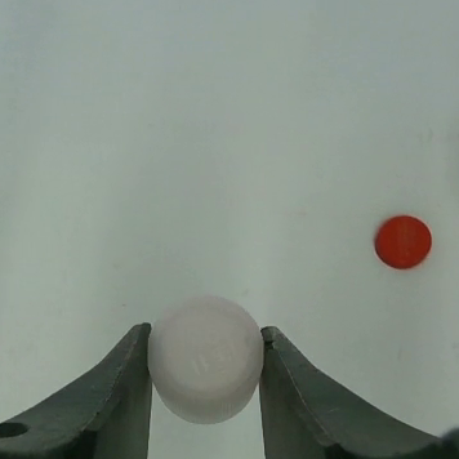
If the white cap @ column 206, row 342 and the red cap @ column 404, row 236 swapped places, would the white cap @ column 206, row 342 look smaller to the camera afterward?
yes

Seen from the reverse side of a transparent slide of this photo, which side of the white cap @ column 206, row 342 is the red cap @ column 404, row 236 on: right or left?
left

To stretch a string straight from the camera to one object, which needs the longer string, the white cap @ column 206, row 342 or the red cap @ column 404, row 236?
the red cap

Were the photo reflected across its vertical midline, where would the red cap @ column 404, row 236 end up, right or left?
left

